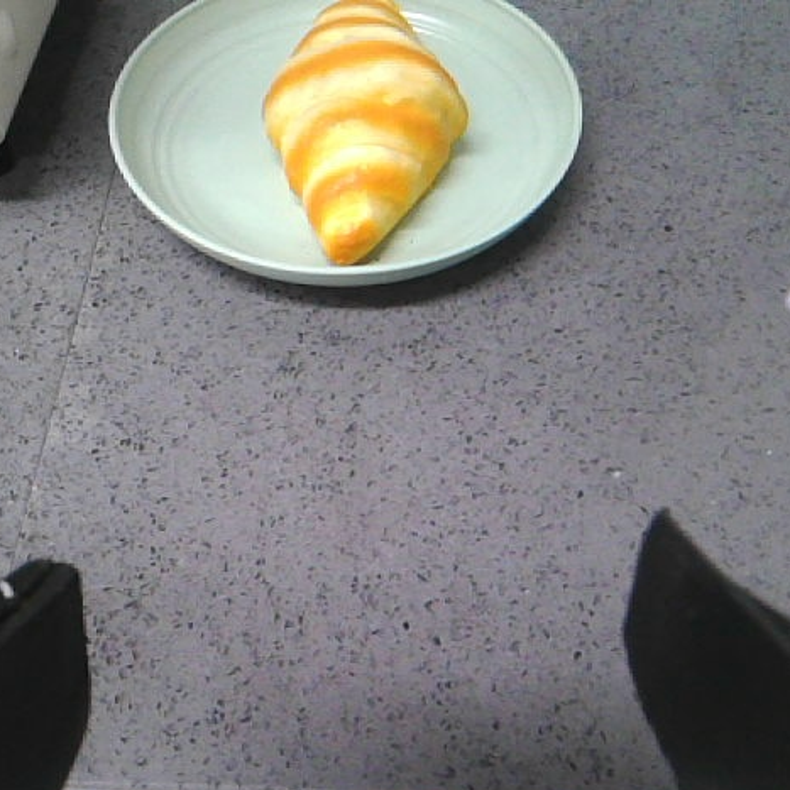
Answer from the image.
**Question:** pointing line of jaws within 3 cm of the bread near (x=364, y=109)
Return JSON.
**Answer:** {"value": false}

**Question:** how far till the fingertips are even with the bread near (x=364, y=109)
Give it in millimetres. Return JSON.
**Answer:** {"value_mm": 240}

